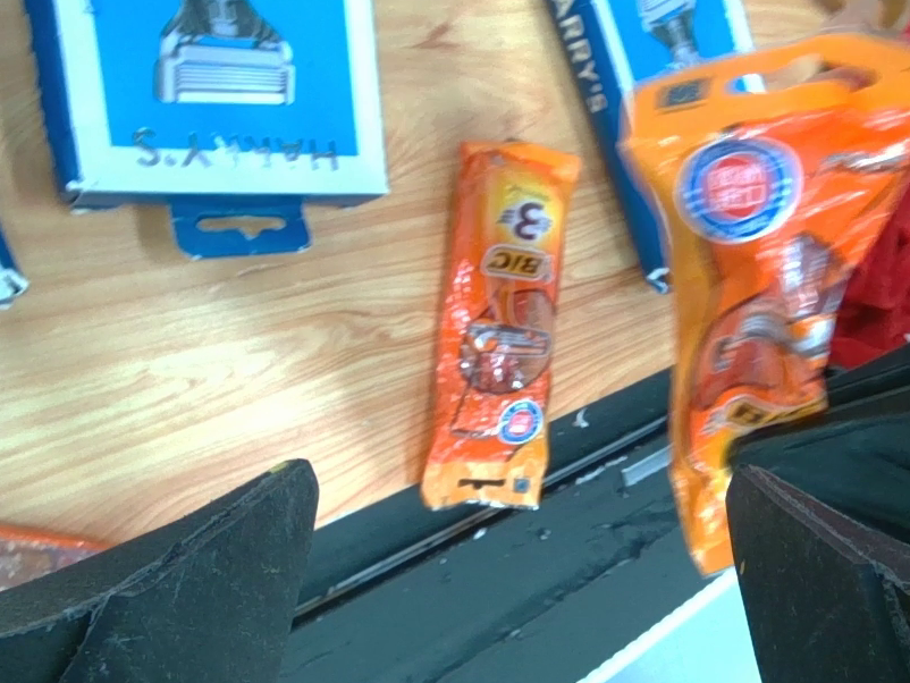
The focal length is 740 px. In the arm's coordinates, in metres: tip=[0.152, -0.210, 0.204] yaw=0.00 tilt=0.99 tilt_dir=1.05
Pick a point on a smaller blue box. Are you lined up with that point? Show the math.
Smaller blue box: at (210, 74)
Going straight down, the gripper lands at: (237, 410)
Gap right in the picture ≈ -0.018 m
Gap up in the picture ≈ 0.124 m
Picture right, in the arm's axes = (cos(yaw), sin(yaw)) = (cos(0.00), sin(0.00)) = (1.000, 0.000)
Picture up, in the arm's axes = (-sin(yaw), cos(yaw)) = (0.000, 1.000)
Move = gap right × picture right + gap up × picture up = -0.018 × (1.000, 0.000) + 0.124 × (0.000, 1.000) = (-0.018, 0.124) m
Goal = tip + move = (0.152, -0.210) + (-0.018, 0.124) = (0.134, -0.086) m
Length of the move = √((-0.018)² + 0.124²) = 0.125 m
Lined up (within 0.02 m)? 0.125 ≥ 0.02, so no
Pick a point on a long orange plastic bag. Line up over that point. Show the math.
Long orange plastic bag: at (774, 168)
Going straight down, the gripper lands at: (237, 410)
Gap right in the picture ≈ 0.056 m
Gap up in the picture ≈ 0.068 m
Picture right, in the arm's axes = (cos(yaw), sin(yaw)) = (cos(0.00), sin(0.00)) = (1.000, 0.000)
Picture up, in the arm's axes = (-sin(yaw), cos(yaw)) = (0.000, 1.000)
Move = gap right × picture right + gap up × picture up = 0.056 × (1.000, 0.000) + 0.068 × (0.000, 1.000) = (0.056, 0.068) m
Goal = tip + move = (0.152, -0.210) + (0.056, 0.068) = (0.208, -0.142) m
Length of the move = √(0.056² + 0.068²) = 0.088 m
Lined up before moving (within 0.02 m)? 0.088 ≥ 0.02, so no
